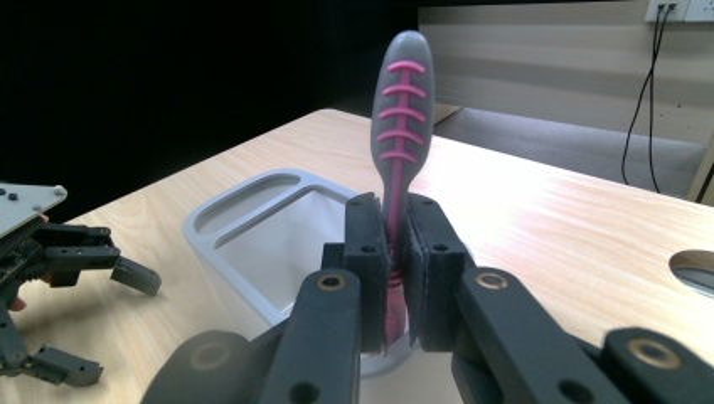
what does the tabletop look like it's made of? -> It looks like wood or a wood-grain laminate.
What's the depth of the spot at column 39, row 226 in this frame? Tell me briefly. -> Approximately 26.9 cm.
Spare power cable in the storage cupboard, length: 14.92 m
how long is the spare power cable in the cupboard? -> The spare power cable is 14.92 m long.
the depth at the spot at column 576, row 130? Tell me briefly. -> Roughly 176.0 cm.
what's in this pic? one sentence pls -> A dark robot gripper is holding a grey and pink handled item upright above a light wood-look table, with a pale grey tub behind it and another gripper at the left.
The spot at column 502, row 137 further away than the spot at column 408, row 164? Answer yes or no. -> yes
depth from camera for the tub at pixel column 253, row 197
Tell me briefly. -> Looks like 23.0 cm.
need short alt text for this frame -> Wrist-camera view of a robot gripper working at a table.
